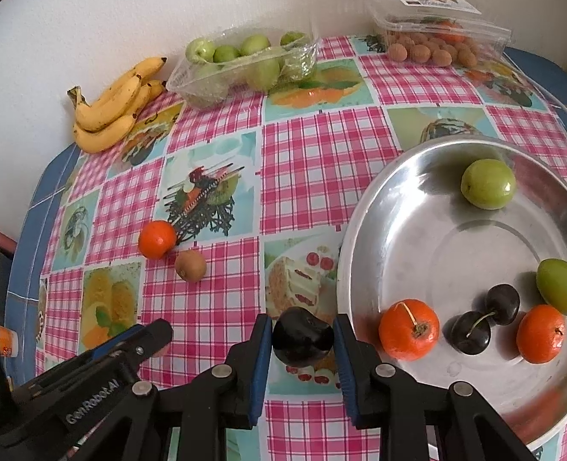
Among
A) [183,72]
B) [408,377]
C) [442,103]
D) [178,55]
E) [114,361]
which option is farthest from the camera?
[178,55]

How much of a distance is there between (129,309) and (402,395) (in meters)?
0.246

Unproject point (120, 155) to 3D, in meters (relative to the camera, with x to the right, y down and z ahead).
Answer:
(-0.247, -0.119, 0.331)

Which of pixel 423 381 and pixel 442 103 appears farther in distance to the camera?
pixel 442 103

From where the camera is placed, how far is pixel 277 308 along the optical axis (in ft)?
0.592

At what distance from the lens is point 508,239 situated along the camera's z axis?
14.9cm

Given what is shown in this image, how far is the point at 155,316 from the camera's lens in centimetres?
20.6

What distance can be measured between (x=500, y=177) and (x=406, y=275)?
0.342ft

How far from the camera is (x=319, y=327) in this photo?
109 millimetres

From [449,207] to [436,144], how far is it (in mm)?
49

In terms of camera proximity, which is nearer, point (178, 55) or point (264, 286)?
point (264, 286)

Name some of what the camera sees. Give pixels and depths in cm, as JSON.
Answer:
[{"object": "tangerine", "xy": [157, 239], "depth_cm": 20.2}, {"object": "checked cloth", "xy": [313, 153], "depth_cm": 22.6}, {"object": "steel bowl", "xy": [368, 234], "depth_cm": 16.0}, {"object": "dark plum", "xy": [302, 337], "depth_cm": 10.7}, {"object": "kiwi", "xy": [190, 265], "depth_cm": 18.9}]

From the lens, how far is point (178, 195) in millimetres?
254

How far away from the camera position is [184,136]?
29.0 centimetres

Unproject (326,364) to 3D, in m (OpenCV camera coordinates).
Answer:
(0.028, 0.088, 0.154)

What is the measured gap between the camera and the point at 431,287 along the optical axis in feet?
0.510

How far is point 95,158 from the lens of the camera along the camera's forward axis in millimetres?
373

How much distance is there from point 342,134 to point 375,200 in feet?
0.318
